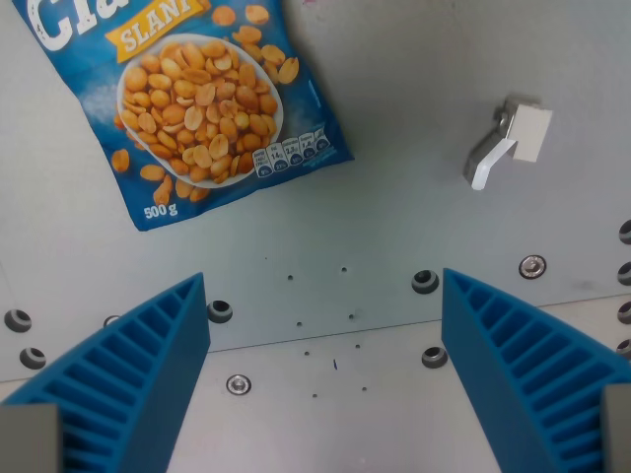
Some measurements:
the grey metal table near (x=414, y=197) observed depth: 0.427 m
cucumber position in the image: cucumber not found
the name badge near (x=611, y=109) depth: can't see any name badge
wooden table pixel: not in this picture
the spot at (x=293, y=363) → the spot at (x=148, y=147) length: 0.215 m
